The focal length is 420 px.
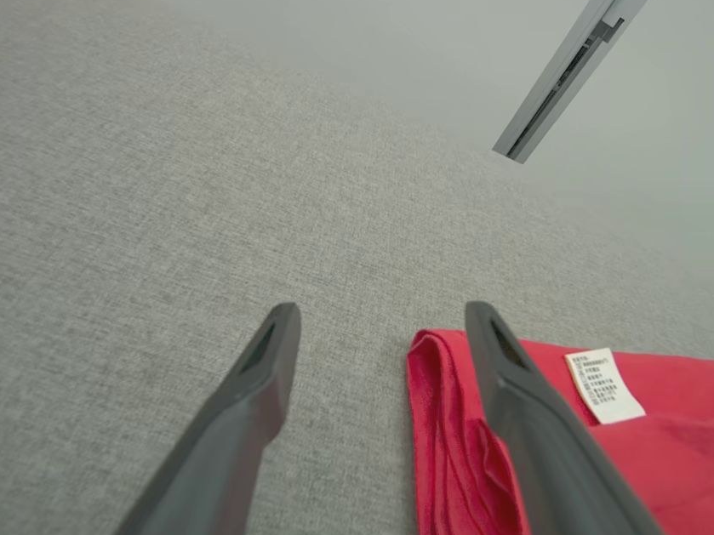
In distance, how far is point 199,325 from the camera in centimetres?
14.7

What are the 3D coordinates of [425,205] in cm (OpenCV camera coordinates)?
(4.2, -3.8, 25.2)

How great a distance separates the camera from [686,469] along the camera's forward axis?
15.8 centimetres

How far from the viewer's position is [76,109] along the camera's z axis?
20.7 centimetres

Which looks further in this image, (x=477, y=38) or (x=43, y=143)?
(x=477, y=38)

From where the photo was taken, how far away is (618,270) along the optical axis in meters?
0.288

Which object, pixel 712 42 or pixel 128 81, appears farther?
pixel 712 42

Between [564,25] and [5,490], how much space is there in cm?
76.2

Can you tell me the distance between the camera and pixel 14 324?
0.422 feet

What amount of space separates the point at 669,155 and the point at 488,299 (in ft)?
2.359

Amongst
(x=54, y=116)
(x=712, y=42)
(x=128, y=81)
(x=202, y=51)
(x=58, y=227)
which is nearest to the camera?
(x=58, y=227)

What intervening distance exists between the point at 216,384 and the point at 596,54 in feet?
2.425

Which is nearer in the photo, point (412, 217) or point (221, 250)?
point (221, 250)

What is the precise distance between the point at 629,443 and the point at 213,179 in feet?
0.703

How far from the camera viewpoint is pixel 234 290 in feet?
0.530

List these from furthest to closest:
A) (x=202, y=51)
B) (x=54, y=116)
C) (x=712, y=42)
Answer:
(x=712, y=42)
(x=202, y=51)
(x=54, y=116)

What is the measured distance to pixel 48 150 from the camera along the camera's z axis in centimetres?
18.1

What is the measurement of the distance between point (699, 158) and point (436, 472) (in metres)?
0.847

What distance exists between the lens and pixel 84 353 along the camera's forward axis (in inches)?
5.09

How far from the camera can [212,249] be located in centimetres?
17.1

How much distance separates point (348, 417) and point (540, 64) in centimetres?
69.0

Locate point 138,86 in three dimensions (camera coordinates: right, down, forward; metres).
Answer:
(-0.119, -0.099, 0.239)

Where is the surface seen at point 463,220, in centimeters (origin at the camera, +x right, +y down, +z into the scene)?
(6.6, -2.9, 25.4)
